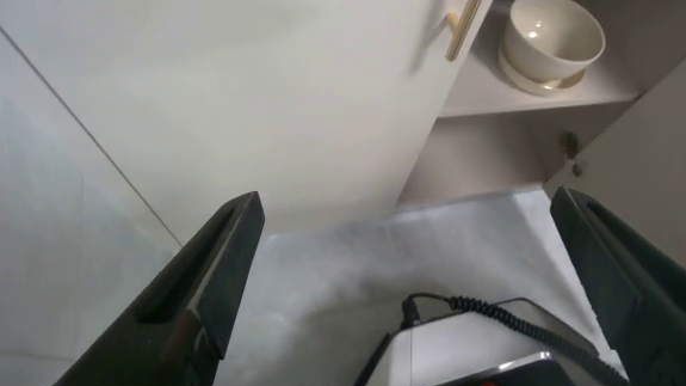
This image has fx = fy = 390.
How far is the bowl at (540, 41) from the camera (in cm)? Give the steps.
Actual size ≈ 15.3 cm
Opposite edges: (504, 41), (605, 41)
Apparent size = 605 - 504 = 101 px
Depth = focal length * actual size / apparent size = 390 * 15.3 / 101 = 59.1 cm
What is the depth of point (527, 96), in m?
0.59
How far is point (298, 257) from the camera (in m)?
0.83
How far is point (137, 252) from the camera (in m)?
0.54
